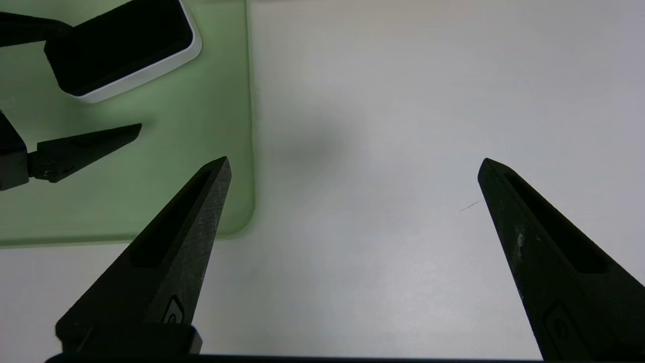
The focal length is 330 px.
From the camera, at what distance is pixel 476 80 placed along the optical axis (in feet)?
1.01

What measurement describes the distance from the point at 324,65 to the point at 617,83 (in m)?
0.27

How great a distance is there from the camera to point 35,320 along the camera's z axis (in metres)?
0.31

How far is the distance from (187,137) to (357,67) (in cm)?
17.6

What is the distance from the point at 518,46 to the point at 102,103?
404 millimetres

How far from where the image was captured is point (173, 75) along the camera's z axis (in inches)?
12.44

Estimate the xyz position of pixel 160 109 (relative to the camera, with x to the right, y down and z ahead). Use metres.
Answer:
(-0.159, -0.072, 0.315)

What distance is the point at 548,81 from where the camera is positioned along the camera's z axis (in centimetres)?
30.4

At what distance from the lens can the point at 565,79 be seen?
0.30 meters

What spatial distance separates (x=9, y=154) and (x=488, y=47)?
373mm

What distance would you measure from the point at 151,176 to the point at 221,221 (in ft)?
0.27

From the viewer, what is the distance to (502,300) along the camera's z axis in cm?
29.8

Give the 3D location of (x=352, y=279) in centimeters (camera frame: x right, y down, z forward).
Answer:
(2.5, 8.9, 30.4)

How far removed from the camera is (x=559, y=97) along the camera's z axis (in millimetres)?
303

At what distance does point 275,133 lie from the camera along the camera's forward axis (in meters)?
0.31

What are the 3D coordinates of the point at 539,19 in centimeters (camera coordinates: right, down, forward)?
(20.3, -15.6, 30.7)

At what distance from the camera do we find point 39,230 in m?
0.31

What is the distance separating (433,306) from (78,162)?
309 mm
